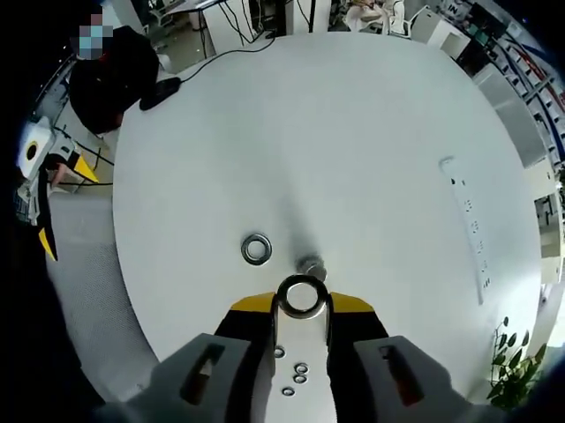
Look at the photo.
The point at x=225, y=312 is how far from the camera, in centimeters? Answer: About 20.0 centimeters.
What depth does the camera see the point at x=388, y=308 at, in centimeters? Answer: About 19.9 centimeters.
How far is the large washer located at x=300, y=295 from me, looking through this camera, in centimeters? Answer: About 20.4 centimeters.
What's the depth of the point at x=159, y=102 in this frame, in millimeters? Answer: About 267 millimeters.
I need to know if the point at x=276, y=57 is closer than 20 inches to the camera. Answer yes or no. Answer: Yes.
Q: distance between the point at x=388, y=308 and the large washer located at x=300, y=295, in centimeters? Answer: About 12.0 centimeters.
